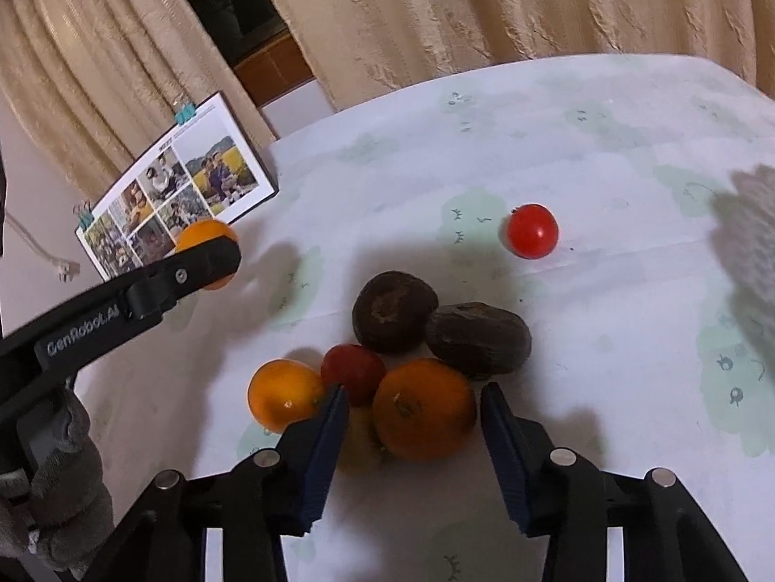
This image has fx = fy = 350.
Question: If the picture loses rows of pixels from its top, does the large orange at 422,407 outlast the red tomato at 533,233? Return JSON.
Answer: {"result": "yes"}

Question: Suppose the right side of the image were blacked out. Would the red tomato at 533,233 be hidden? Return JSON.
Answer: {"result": "yes"}

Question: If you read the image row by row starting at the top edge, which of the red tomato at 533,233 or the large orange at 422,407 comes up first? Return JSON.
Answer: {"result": "the red tomato"}

